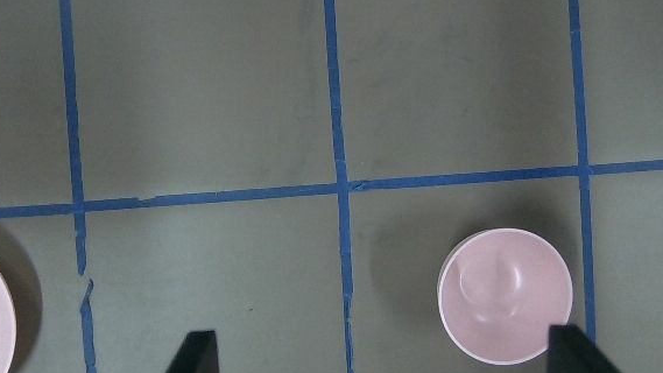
(1) How far to the left or right of where the gripper is pointing is the bowl at column 503, row 282? Round it. Reply in plain English.
Solution: Close to 6 inches right.
(2) Along the approach vector, what's the offset from the TCP to the bowl at column 503, row 282? Round it. Reply in plain English.
Solution: Around 14 inches forward.
